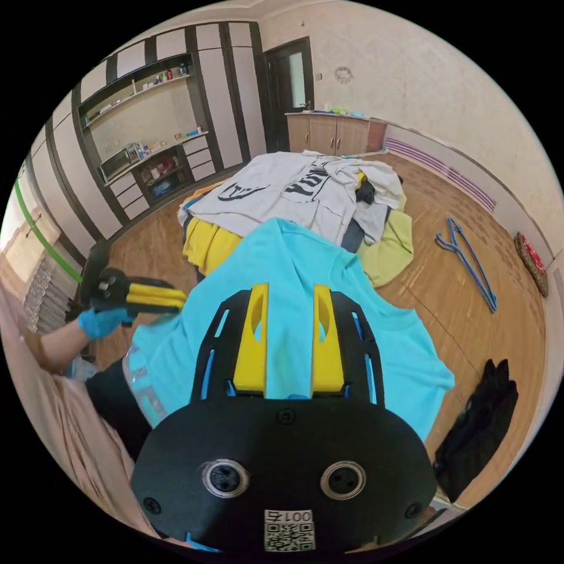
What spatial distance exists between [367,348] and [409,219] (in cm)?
49.2

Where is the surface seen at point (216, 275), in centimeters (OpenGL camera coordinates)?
(-12.3, 2.1, -28.7)

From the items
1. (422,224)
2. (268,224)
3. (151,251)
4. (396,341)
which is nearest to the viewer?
(396,341)

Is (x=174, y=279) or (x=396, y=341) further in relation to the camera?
(x=174, y=279)

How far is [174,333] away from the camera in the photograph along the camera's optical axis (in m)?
0.23

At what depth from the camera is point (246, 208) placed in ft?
1.31

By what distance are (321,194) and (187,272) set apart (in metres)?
1.12

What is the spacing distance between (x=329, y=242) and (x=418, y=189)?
0.88 metres

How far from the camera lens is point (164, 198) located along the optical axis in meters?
1.92

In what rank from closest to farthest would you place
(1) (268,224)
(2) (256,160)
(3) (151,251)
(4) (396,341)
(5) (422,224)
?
1. (4) (396,341)
2. (1) (268,224)
3. (5) (422,224)
4. (2) (256,160)
5. (3) (151,251)

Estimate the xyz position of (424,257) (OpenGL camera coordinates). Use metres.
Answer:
(0.411, 0.086, -0.371)

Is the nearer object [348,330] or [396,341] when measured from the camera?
[348,330]

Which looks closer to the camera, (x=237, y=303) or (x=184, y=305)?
(x=237, y=303)

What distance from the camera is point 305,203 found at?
0.40 metres

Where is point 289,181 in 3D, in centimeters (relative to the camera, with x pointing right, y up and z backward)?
(1.8, 32.2, -45.0)

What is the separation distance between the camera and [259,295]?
10.2cm

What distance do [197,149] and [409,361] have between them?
9.659ft

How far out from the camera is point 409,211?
50.8 centimetres

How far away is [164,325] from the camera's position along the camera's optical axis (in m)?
0.25

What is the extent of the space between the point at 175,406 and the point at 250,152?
3138 millimetres

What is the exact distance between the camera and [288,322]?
257 millimetres

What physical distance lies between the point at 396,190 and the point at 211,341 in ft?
1.77

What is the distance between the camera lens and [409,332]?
0.800 ft
